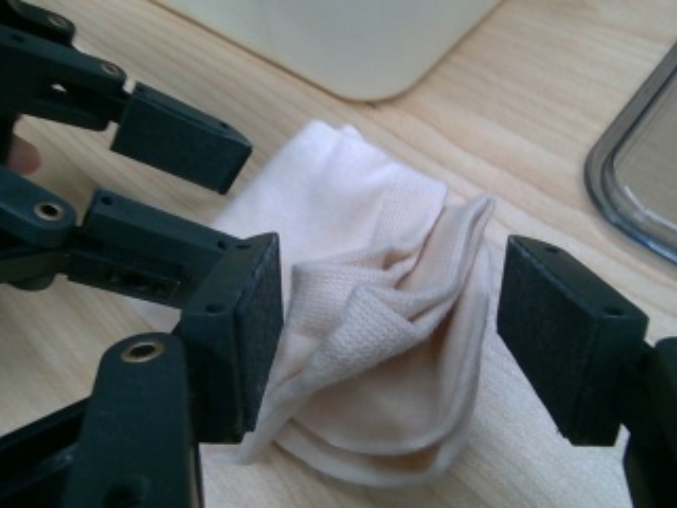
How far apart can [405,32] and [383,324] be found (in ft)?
0.38

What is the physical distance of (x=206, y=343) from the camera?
70 mm

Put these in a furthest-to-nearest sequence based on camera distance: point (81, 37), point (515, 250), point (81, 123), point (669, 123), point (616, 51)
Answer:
point (81, 37), point (616, 51), point (669, 123), point (81, 123), point (515, 250)

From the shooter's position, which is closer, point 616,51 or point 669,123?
point 669,123

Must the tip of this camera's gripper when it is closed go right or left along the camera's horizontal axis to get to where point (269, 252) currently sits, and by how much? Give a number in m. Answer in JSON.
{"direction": "left", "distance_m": 0.027}

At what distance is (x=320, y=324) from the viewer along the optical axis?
104 mm

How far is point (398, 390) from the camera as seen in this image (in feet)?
0.38

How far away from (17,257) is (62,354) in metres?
0.07

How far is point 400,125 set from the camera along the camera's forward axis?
18.2 cm

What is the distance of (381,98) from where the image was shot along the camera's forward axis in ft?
0.59

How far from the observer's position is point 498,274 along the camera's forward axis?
145 mm

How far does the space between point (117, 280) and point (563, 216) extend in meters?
0.14

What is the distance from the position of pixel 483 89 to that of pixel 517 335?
12.8 centimetres

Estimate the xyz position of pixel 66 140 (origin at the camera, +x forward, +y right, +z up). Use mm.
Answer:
(192, -112, 47)

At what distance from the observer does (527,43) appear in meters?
0.20

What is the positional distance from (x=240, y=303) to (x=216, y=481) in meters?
0.07

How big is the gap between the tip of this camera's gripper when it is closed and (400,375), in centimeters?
2.3

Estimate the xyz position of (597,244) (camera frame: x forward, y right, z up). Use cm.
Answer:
(14.9, 8.6, 0.3)

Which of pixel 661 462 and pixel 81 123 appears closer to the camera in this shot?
pixel 661 462

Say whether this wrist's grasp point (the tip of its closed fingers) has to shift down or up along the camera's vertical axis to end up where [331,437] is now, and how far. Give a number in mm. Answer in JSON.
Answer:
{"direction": "down", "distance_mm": 39}

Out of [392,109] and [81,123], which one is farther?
[392,109]

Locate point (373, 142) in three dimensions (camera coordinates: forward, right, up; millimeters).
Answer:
(178, 14, 43)

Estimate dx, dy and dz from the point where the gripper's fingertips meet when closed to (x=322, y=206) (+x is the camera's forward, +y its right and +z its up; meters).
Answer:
(0.024, -0.017, 0.023)

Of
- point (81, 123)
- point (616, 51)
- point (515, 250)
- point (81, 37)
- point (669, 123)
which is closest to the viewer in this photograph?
point (515, 250)

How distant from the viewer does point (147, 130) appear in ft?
0.47

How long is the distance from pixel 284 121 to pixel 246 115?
0.055ft

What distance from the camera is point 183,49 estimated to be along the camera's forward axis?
217 mm
